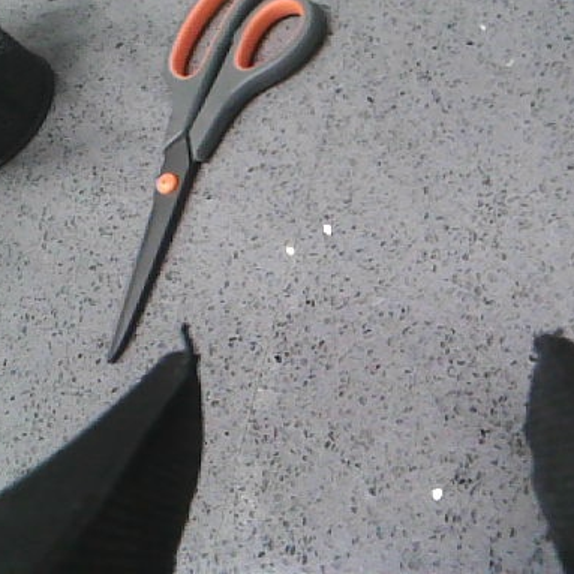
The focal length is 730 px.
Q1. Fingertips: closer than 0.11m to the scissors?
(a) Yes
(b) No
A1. b

